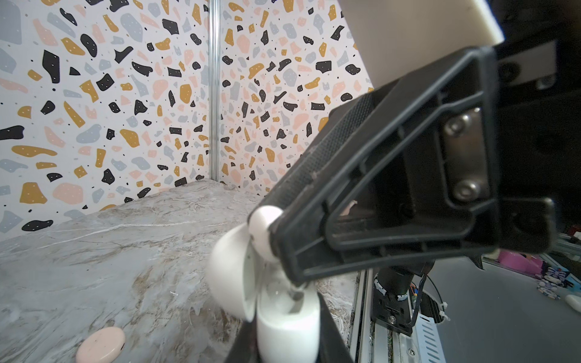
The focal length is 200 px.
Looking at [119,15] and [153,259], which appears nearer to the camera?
[153,259]

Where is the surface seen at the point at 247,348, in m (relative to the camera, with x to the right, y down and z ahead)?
(-0.012, 0.047, 0.065)

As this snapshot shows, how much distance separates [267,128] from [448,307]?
0.759 m

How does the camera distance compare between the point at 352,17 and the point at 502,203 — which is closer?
the point at 502,203

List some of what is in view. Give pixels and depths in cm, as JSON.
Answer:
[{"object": "earbud", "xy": [264, 233], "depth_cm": 5.7}, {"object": "open white charging case", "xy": [283, 317], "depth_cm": 6.0}]

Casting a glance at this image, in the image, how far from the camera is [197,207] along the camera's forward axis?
68.3cm

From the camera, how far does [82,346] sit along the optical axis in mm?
267

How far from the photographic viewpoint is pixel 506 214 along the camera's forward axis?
7.0 centimetres

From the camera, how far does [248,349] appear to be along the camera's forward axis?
65 mm

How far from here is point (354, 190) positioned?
0.193ft

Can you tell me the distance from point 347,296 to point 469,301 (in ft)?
0.972

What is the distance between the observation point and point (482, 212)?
0.225 ft

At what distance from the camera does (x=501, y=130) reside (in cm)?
6.9

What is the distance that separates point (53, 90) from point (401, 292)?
0.879m

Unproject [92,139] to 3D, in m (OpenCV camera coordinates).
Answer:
(-0.525, -0.134, 0.552)

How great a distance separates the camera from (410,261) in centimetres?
6.7

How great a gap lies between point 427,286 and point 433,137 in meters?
0.560

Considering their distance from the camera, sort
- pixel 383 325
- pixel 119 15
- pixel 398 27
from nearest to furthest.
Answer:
pixel 398 27
pixel 383 325
pixel 119 15
